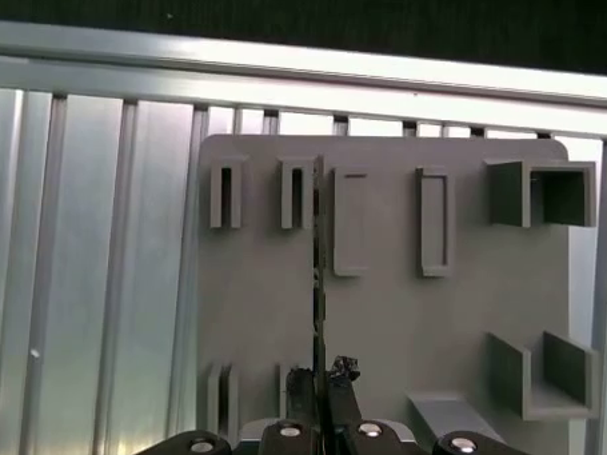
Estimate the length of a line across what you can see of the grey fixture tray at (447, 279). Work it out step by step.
Actual size ≈ 20.5 cm
Opposite edges: (197, 295), (567, 302)
Size in the image = √((567 − 197)² + (302 − 295)²) = 370 px
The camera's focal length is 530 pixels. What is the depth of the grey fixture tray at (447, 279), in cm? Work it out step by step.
Depth = focal length × actual size ÷ size in the image = 530 × 20.5 ÷ 370 = 29.4 cm
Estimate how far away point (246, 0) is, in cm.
109.9
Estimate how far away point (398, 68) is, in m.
0.30
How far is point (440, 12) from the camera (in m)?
1.12
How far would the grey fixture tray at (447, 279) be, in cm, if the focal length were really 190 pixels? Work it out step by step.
Depth = focal length × actual size ÷ size in the image = 190 × 20.5 ÷ 370 = 10.5 cm
